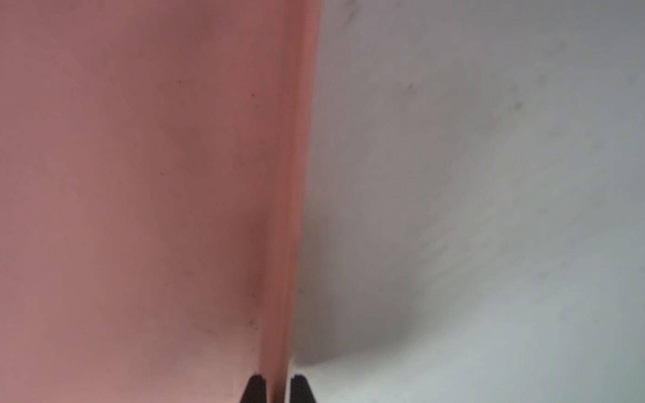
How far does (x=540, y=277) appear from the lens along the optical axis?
10.0 cm

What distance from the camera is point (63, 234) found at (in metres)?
0.083

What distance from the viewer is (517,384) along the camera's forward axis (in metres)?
0.106

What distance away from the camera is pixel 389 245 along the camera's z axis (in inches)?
3.79

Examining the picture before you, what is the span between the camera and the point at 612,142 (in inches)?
3.71

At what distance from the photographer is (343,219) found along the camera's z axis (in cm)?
9.4

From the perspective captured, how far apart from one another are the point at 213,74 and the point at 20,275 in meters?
0.085

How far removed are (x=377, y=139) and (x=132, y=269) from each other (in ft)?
0.267

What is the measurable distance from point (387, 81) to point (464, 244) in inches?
1.91

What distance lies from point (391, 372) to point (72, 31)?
0.436 feet

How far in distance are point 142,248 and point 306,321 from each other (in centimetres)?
5.6

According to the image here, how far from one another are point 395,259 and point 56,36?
0.365 feet

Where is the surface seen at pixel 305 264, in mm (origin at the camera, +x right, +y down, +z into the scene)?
(-6, 18, 96)

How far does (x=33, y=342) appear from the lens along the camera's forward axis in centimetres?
8.9

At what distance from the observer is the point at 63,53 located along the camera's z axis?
0.076 m

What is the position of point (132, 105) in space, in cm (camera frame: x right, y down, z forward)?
(-5.3, -2.5, 8.0)

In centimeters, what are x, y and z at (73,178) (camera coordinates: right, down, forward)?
(-7.3, -0.6, 8.1)

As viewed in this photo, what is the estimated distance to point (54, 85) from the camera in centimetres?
7.7
